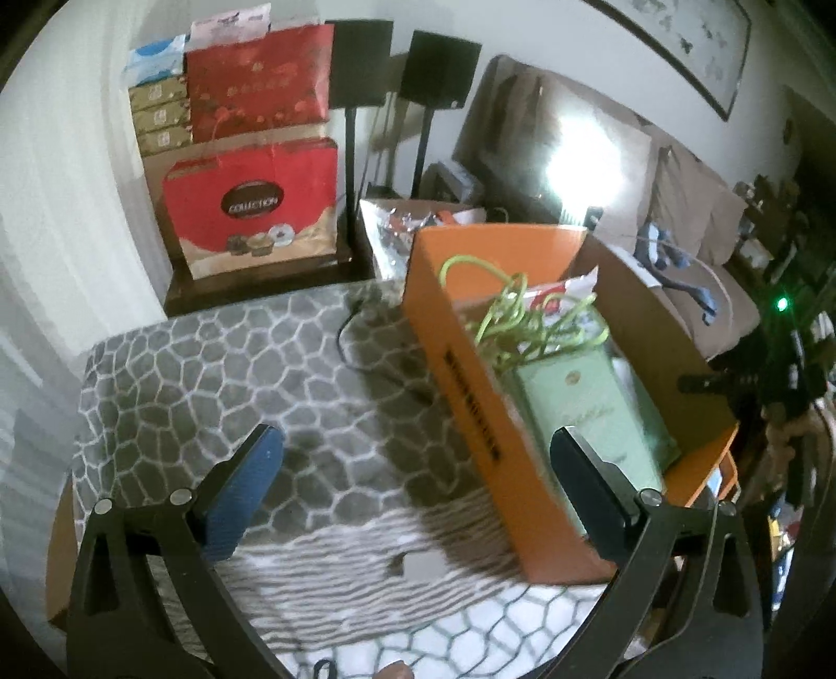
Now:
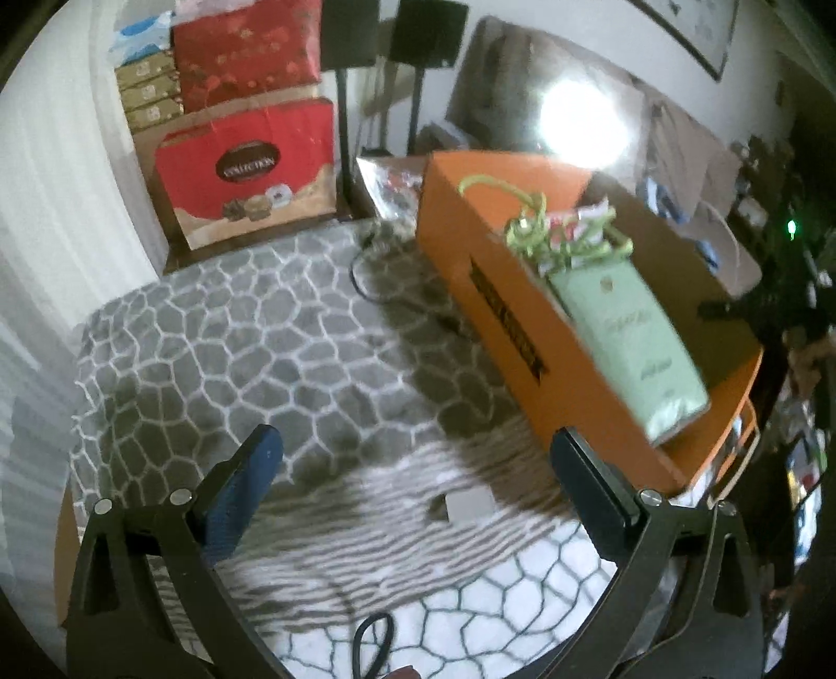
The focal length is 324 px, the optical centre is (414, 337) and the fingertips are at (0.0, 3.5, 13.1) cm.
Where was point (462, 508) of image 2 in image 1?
[418, 568]
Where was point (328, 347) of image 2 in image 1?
[311, 413]
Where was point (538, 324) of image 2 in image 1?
[497, 419]
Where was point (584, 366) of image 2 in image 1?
[530, 468]
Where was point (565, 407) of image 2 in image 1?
[517, 491]
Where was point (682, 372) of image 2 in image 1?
[636, 465]
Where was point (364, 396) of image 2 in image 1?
[340, 462]
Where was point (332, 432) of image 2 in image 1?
[309, 491]
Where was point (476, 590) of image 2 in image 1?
[426, 636]
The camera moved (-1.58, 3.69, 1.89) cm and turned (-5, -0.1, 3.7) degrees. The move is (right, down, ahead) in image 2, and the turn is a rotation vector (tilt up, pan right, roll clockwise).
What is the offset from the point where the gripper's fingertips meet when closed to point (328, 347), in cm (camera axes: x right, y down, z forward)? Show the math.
Same point in image 1: (311, 413)
Lens distortion: too large to triangulate
Estimated depth ≈ 23.0 cm
Right of the camera ≈ -6.3 cm
Down from the camera ≈ 0.8 cm
Offset = (right, down, depth) − fingertips = (-6.3, 0.8, 23.0) − (0.0, 3.5, 13.1) = (-6.3, -2.7, 9.9) cm
Between the fingers? no
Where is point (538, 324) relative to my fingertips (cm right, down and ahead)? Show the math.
Same point in image 1: (497, 419)
Lens distortion: too large to triangulate
Estimated depth ≈ 16.8 cm
Right of the camera ≈ 6.8 cm
Down from the camera ≈ -0.7 cm
Offset = (right, down, depth) − fingertips = (6.8, -0.7, 16.8) − (0.0, 3.5, 13.1) = (6.8, -4.2, 3.7) cm
Between the fingers? no
